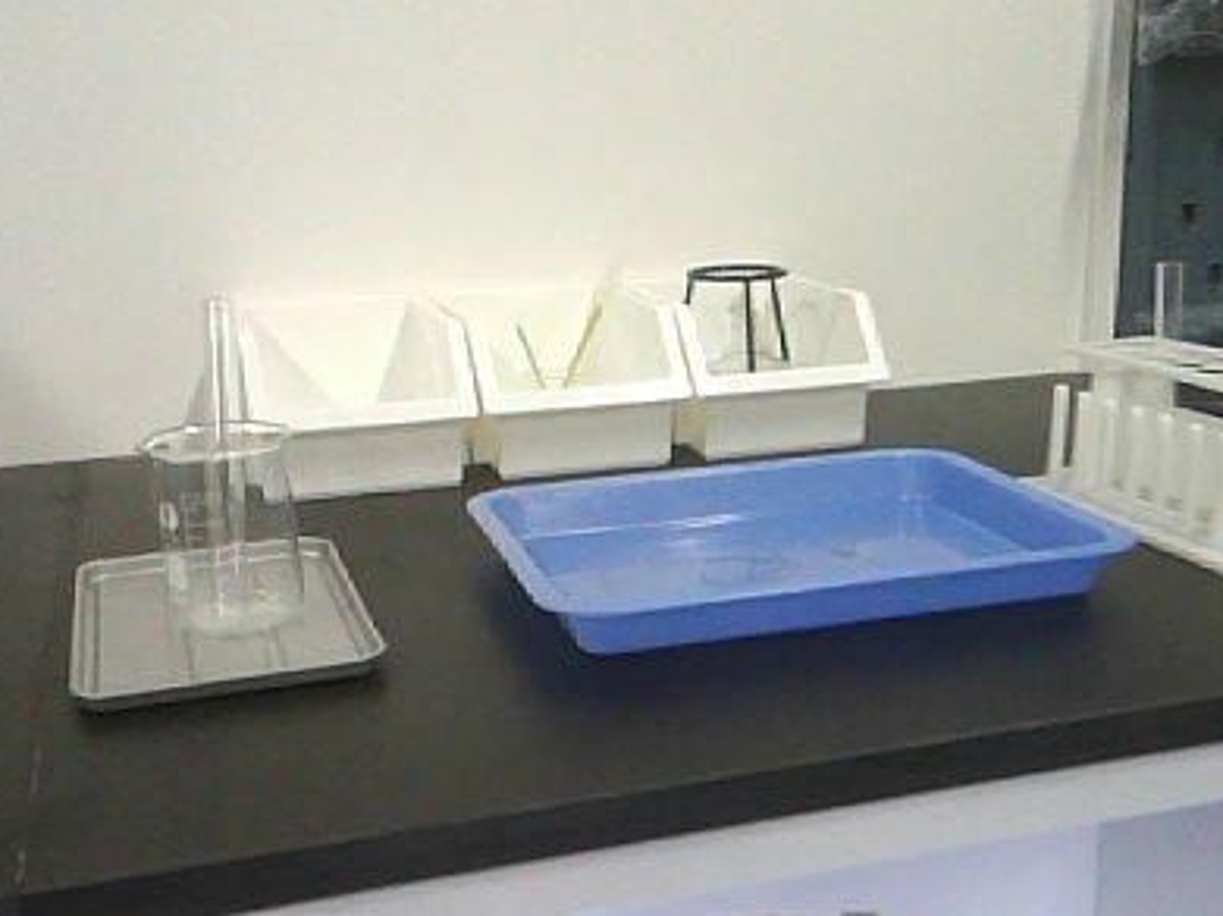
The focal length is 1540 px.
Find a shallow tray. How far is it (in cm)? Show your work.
Pixel: (841, 537)
Opposite edges: (517, 575), (1077, 508)
Apparent span = √((1077 − 517)² + (575 − 508)²) = 564 px
True span ≈ 32.6 cm
Depth = focal length × true span ÷ apparent span = 1540 × 32.6 ÷ 564 = 89.0 cm
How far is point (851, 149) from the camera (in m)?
1.35
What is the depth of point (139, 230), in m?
1.20
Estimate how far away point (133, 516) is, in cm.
105.8
